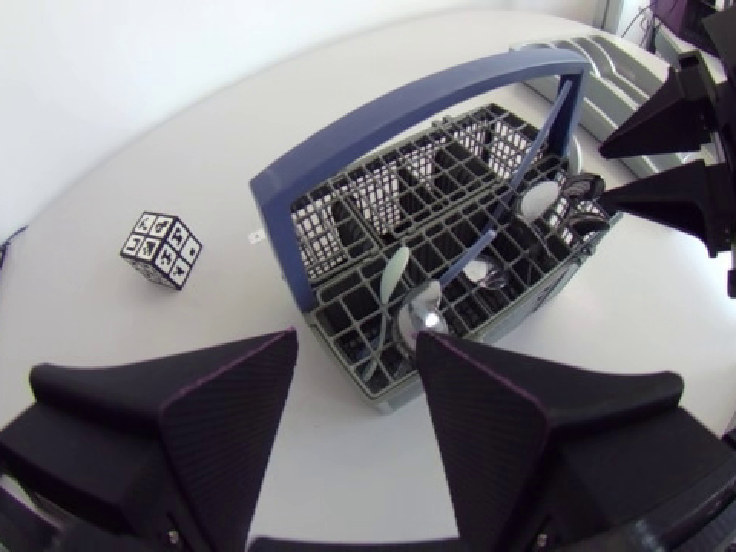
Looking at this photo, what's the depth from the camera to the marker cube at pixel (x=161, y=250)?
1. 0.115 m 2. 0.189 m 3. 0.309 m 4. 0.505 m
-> 3. 0.309 m
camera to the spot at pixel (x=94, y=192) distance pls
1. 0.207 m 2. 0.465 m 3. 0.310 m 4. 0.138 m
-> 2. 0.465 m
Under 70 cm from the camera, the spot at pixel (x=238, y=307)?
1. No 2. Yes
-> 2. Yes
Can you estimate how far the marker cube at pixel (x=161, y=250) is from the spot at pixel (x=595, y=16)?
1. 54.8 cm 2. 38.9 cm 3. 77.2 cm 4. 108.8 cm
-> 4. 108.8 cm
